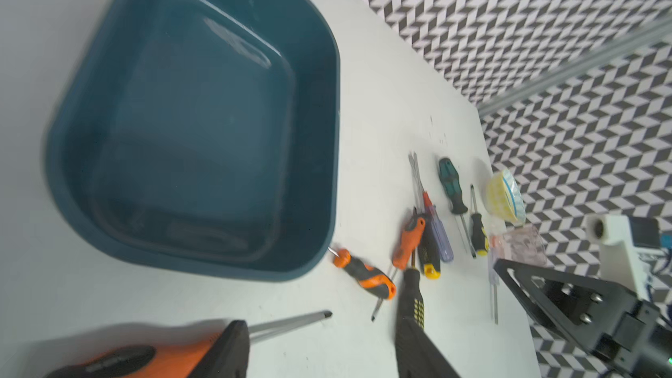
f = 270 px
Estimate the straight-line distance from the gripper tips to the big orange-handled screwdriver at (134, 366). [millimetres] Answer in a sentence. Measured at the fingertips, my distance to the big orange-handled screwdriver at (134, 366) is 125 mm.
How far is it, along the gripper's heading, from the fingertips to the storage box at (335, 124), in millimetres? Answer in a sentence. Counting only the direction the gripper points, the storage box at (335, 124) is ahead of the jaw tips by 169 mm.
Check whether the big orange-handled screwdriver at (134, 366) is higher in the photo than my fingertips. No.
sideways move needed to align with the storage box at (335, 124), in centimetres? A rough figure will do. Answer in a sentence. Centering the tool tip on the storage box at (335, 124) calls for a sideways translation of 3 cm right.
